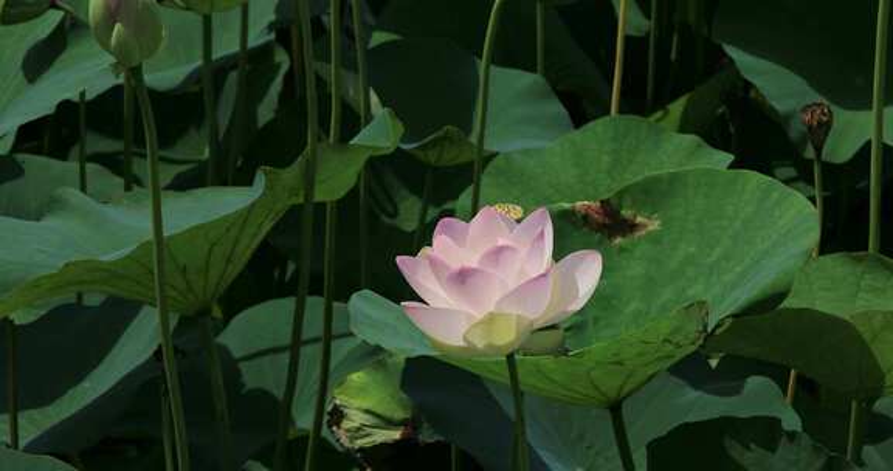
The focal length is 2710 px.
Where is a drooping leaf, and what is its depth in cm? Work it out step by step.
Position in the image: (551, 372)
Edge pixels: (352, 329), (696, 347)
Span in pixels = √((696 - 352)² + (347 - 329)²) = 344 px
Actual span ≈ 34.3 cm
Distance = focal length · actual span / span in pixels = 2710 · 34.3 / 344 = 270.2 cm
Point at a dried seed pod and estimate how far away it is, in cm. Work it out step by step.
Position in the image: (817, 124)
Edge pixels: (816, 103), (819, 155)
Span in pixels = √((819 - 816)² + (155 - 103)²) = 52 px
Actual span ≈ 6.3 cm
Distance = focal length · actual span / span in pixels = 2710 · 6.3 / 52 = 328.3 cm
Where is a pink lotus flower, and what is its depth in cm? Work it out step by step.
Position in the image: (495, 282)
Edge pixels: (402, 304), (600, 264)
Span in pixels = √((600 - 402)² + (304 - 264)²) = 202 px
Actual span ≈ 18.2 cm
Distance = focal length · actual span / span in pixels = 2710 · 18.2 / 202 = 244.2 cm
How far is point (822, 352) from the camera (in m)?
2.905
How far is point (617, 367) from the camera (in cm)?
270.0
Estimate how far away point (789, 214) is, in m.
2.928
